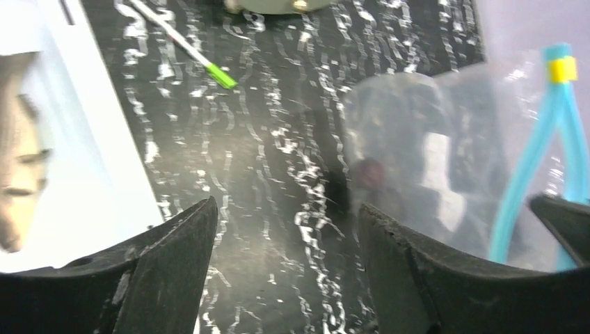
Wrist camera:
### camera distance: the point at (396, 307) less than the bag at (445, 160)?
yes

### How far does the camera sit from the point at (159, 145)?
I'd estimate 38.7 centimetres.

### how far away is the point at (192, 191) from the camera in this shot
40.0 centimetres, roughly.

### Report the depth value at the point at (360, 299).
The camera is 49.4 centimetres from the point at (360, 299).

### Looking at this photo, is the point at (453, 168) or the point at (153, 148) farther from where the picture was taken?
The farther one is the point at (153, 148).

### From where this photo was taken, how far away is the point at (232, 306)?
Depth: 41.1 centimetres.

### Estimate the real-world distance between the bag at (445, 160) and the point at (396, 307).
About 21.4 centimetres.

### Estimate how far the point at (360, 299) lies from the point at (153, 148) in the physical scene.
Best guess: 39.4 centimetres.

